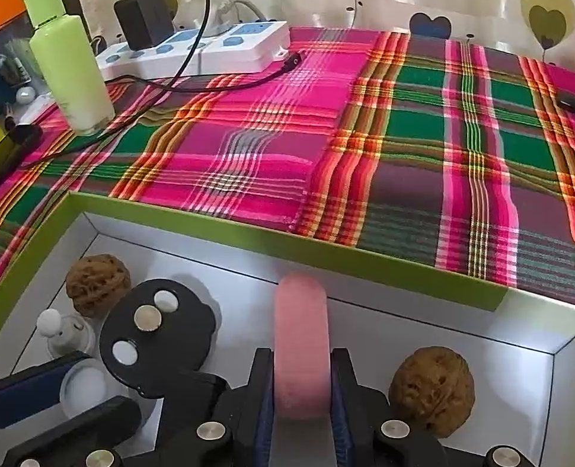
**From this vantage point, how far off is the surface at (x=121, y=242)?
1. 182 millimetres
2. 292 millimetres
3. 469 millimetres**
1.

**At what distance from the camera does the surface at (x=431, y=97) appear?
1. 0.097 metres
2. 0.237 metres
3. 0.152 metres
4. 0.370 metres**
2.

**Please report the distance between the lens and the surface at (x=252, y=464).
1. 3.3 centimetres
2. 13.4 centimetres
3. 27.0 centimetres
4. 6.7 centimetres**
4.

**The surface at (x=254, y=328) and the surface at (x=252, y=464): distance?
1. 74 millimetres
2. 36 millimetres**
1.

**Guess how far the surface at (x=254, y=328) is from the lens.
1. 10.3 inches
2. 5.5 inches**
2.

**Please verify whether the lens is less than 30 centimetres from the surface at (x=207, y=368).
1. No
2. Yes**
2.

